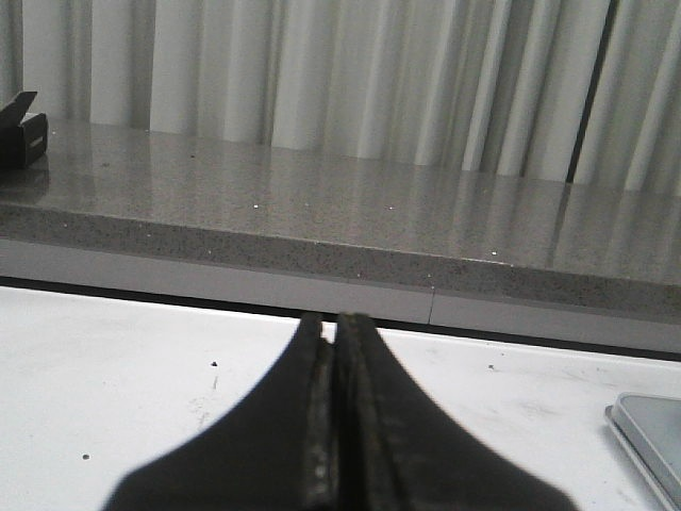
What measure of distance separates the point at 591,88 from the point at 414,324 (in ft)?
2.442

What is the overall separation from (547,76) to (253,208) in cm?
71.0

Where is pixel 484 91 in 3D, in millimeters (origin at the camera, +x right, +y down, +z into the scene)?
(293, -288, 1072)

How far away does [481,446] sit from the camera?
6.8 cm

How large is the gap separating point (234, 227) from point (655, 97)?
92.5cm

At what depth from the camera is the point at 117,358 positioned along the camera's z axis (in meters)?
0.484

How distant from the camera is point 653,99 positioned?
3.478ft

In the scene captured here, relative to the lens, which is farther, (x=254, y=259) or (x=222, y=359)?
(x=254, y=259)

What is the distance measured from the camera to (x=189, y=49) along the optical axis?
1108mm

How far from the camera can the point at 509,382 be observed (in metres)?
0.521

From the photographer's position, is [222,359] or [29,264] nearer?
[222,359]

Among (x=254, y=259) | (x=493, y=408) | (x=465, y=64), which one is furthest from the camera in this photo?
(x=465, y=64)

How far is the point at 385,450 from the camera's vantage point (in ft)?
0.216

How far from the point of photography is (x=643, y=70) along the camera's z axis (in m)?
1.064

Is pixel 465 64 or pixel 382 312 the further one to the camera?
pixel 465 64

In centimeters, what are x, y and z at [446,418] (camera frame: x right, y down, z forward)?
(1.5, 2.7, 7.5)

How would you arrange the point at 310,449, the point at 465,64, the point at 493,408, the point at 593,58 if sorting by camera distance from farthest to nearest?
the point at 465,64
the point at 593,58
the point at 493,408
the point at 310,449

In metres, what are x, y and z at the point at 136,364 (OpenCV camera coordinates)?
(-0.186, 0.120, 0.476)

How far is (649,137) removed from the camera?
1.075 m

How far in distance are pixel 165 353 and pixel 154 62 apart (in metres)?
0.799

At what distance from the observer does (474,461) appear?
0.210 ft

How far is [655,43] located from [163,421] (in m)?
1.125

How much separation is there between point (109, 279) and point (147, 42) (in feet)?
2.343
